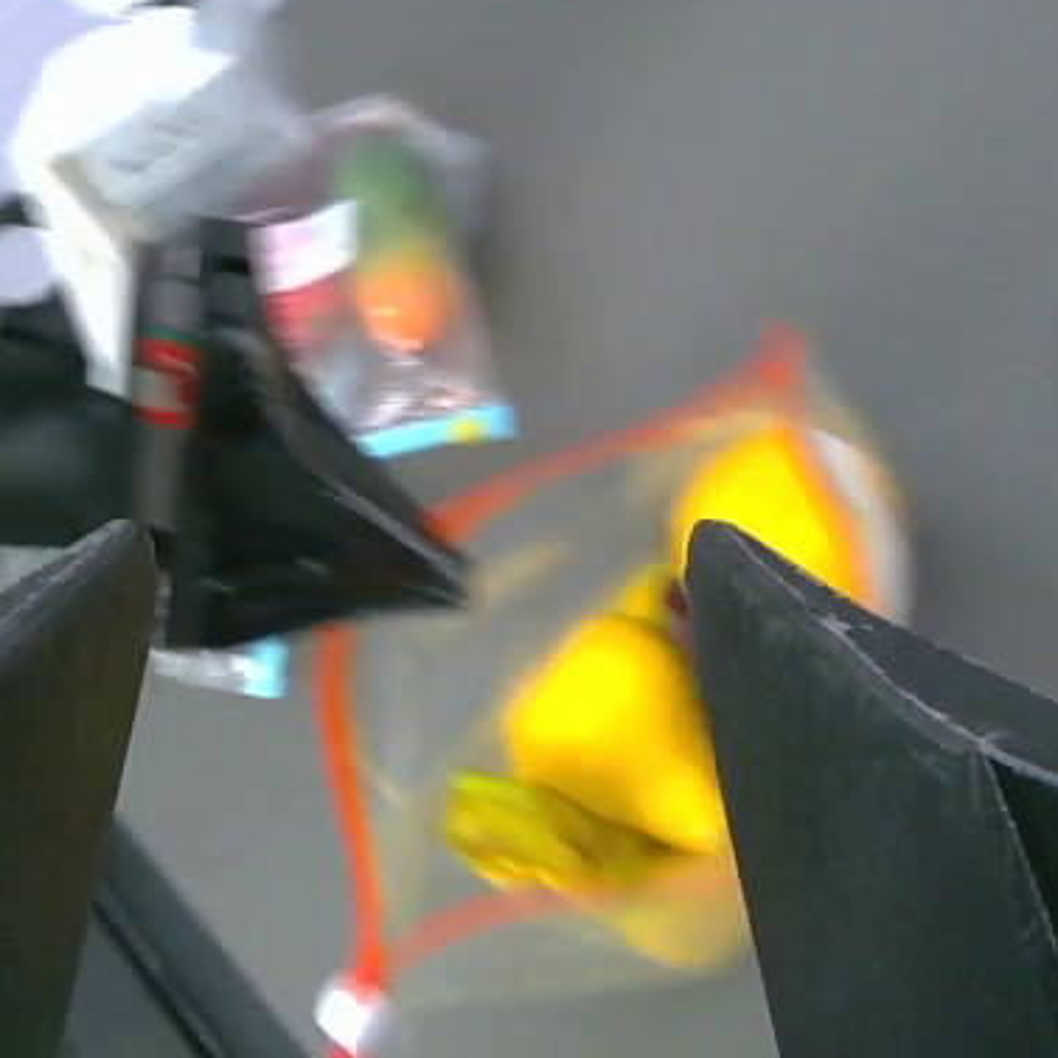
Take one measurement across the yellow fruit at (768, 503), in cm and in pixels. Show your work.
Real size ≈ 5.7 cm
Endpoints: (686, 491), (852, 517)
Apparent size = √((852 - 686)² + (517 - 491)²) = 168 px
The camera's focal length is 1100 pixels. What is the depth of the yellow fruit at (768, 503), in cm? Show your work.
Distance from the camera = focal length × real size / apparent size = 1100 × 5.7 / 168 = 37.3 cm
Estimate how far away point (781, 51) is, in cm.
60.9
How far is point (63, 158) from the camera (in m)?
0.196
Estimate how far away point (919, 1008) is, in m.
0.079
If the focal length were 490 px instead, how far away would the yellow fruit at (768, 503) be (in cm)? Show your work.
Distance from the camera = focal length × real size / apparent size = 490 × 5.7 / 168 = 16.6 cm
